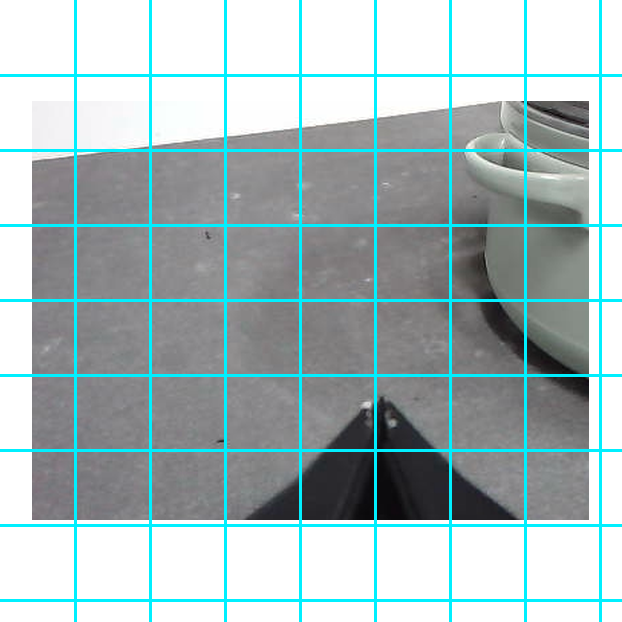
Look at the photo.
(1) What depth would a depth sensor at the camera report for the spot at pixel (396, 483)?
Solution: 3.8 inches
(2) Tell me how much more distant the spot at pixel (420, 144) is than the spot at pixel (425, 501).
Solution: 22.5 inches
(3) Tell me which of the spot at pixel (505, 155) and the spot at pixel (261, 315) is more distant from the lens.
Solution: the spot at pixel (261, 315)
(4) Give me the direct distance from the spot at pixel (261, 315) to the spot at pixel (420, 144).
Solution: 13.9 inches
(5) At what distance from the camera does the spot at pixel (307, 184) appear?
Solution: 23.1 inches
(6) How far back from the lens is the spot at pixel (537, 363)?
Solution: 12.8 inches
